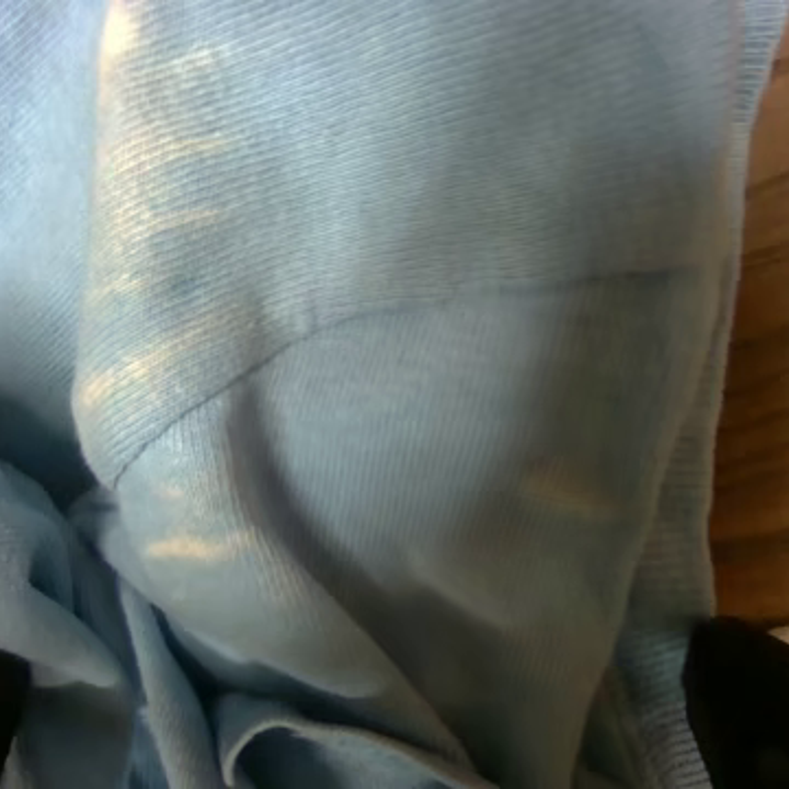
Relative to the gripper, the blue fabric near (235,426) is on the left.
Going by the hand-eye camera, the hand must shift toward the blue fabric near (235,426) up.
